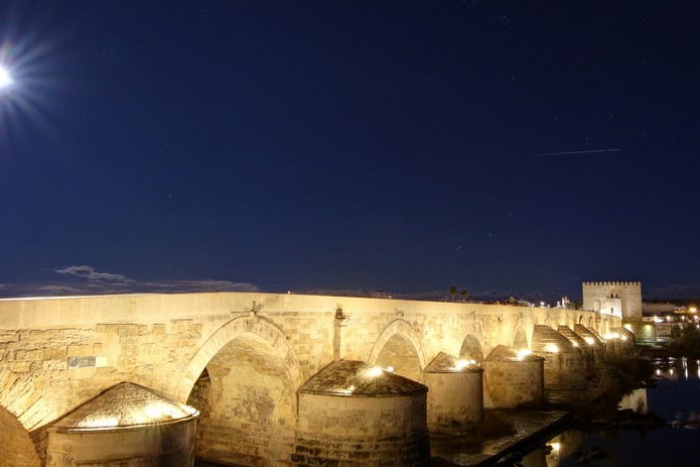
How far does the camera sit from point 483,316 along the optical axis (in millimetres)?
22456

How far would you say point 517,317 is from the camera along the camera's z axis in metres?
26.1

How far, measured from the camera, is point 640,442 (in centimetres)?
1872

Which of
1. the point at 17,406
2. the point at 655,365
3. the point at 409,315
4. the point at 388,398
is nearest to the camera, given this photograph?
the point at 17,406

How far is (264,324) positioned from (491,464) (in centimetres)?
606

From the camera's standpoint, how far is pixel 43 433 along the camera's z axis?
789 centimetres

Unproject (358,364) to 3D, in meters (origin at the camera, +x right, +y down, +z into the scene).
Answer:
(0.18, 2.52, 12.98)

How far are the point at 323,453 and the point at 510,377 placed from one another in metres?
11.3

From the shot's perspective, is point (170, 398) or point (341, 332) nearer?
point (170, 398)

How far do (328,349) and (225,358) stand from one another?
78.1 inches

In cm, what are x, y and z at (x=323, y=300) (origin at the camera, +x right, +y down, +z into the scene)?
(-49, 130, 1317)

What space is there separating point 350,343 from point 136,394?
5.99 m

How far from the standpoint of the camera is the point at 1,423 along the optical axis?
26.5 ft

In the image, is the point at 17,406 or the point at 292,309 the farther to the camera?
the point at 292,309

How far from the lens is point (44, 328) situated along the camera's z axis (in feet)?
26.5

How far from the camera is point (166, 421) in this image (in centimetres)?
814

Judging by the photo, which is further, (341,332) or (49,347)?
(341,332)

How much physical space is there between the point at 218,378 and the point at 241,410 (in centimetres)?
75

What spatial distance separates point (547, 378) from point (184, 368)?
19.2 metres

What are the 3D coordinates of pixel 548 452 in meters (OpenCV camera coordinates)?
(4.97, 5.46, 16.55)

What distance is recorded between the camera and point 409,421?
39.4 feet

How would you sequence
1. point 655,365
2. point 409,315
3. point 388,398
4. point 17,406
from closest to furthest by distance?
point 17,406
point 388,398
point 409,315
point 655,365

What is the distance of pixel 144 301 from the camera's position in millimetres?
9336
